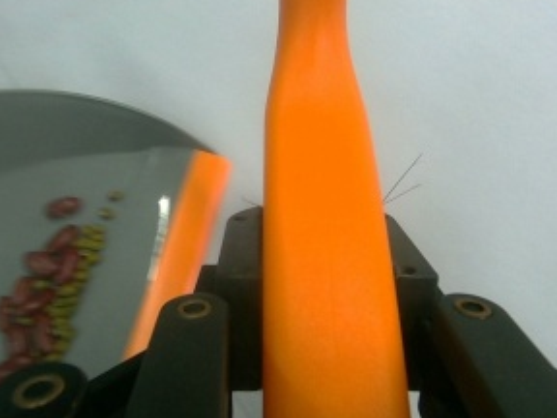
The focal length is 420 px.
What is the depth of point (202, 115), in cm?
21.1
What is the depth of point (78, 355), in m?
0.159
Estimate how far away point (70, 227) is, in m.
0.183
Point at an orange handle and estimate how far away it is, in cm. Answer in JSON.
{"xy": [335, 380], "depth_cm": 6.6}
